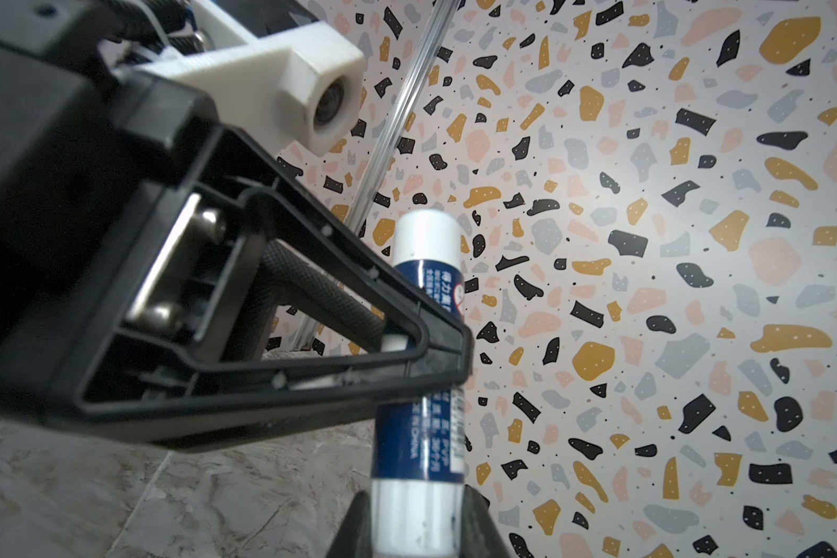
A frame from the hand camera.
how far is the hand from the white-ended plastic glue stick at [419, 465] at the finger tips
I estimate 17 millimetres.
